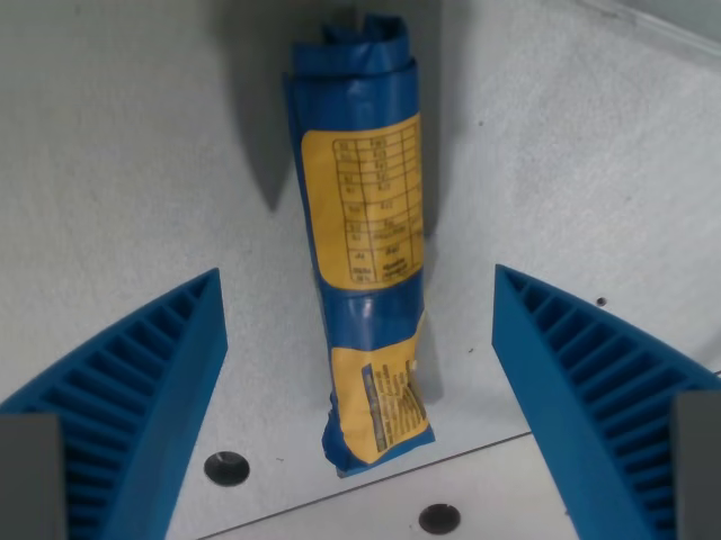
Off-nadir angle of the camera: 27°
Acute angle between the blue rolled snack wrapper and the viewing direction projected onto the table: 2°
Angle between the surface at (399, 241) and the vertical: 63°
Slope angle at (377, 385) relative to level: 3°
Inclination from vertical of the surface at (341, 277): 57°
